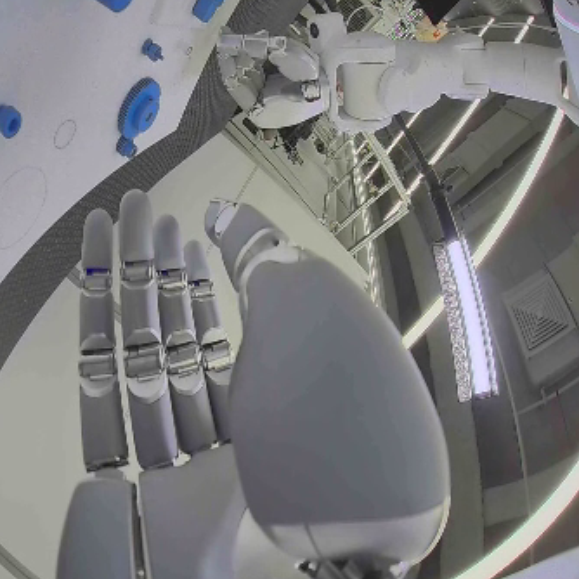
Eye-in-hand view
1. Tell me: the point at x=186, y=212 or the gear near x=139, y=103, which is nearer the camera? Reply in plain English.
The closer one is the gear near x=139, y=103.
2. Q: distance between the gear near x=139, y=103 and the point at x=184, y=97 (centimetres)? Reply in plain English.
Somewhere around 15.4 cm.
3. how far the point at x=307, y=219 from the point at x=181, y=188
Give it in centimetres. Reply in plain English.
Somewhere around 79.8 cm.
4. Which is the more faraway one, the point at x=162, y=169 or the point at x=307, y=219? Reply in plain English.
That would be the point at x=307, y=219.
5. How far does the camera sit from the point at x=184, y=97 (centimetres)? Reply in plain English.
About 31.6 cm.
